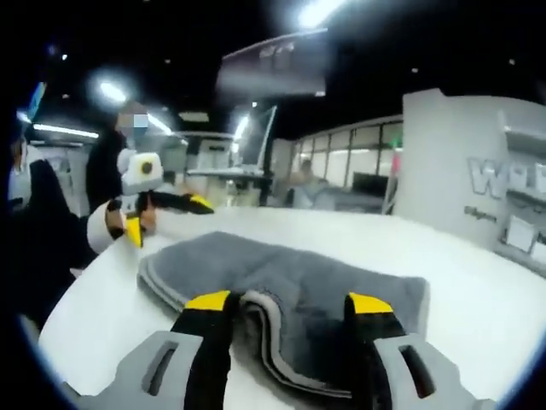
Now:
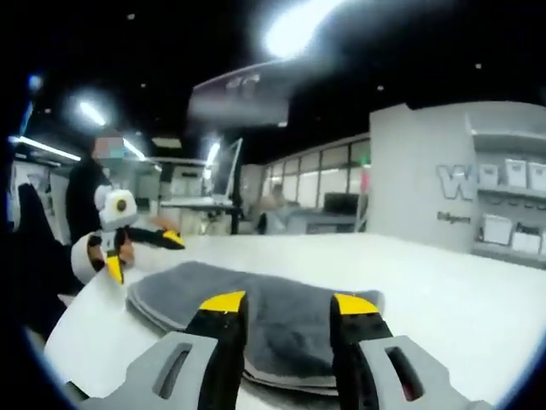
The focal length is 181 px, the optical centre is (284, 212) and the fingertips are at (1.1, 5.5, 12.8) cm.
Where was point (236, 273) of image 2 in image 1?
[264, 246]
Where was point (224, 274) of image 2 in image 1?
[251, 247]
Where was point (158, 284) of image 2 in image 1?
[176, 257]
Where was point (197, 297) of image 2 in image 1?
[220, 271]
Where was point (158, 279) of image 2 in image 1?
[176, 252]
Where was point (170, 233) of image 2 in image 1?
[198, 197]
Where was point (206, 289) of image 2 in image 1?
[231, 262]
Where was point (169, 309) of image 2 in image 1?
[184, 285]
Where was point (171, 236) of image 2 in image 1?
[200, 199]
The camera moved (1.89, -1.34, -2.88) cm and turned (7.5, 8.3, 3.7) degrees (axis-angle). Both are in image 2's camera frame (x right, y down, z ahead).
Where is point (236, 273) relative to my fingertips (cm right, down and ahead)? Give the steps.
In image 1: (264, 246)
Lens distortion: small
Without the rotation = (264, 246) rotated by (-7.5, -8.3, -3.7) degrees = (239, 275)
Shift in x = 239 - 236 = 3 px, too small to triangulate
Depth by eye ≈ 29.4 cm
Right of the camera ≈ -8.4 cm
Down from the camera ≈ 10.6 cm
From the fingertips = (right, down, depth) - fingertips = (-8.4, 10.6, 29.4) - (1.1, 5.5, 12.8) = (-9.5, 5.1, 16.6) cm
Between the fingers? no
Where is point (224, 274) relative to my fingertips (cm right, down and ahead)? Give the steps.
In image 1: (251, 247)
Lens distortion: small
Without the rotation = (251, 247) rotated by (-7.5, -8.3, -3.7) degrees = (225, 277)
Shift in y = 277 - 274 = 3 px, too small to triangulate
Depth by eye ≈ 28.1 cm
Right of the camera ≈ -10.2 cm
Down from the camera ≈ 10.5 cm
From the fingertips = (right, down, depth) - fingertips = (-10.2, 10.5, 28.1) - (1.1, 5.5, 12.8) = (-11.3, 5.0, 15.3) cm
Between the fingers? no
